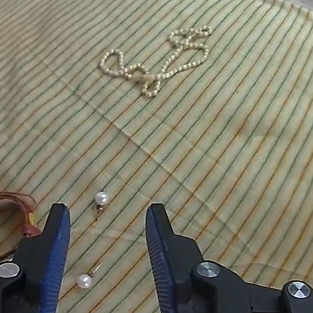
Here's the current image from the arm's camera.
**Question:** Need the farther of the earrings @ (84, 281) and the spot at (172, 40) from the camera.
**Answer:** The spot at (172, 40)

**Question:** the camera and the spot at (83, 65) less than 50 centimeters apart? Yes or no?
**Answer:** Yes

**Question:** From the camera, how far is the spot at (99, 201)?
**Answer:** Approximately 18 centimeters

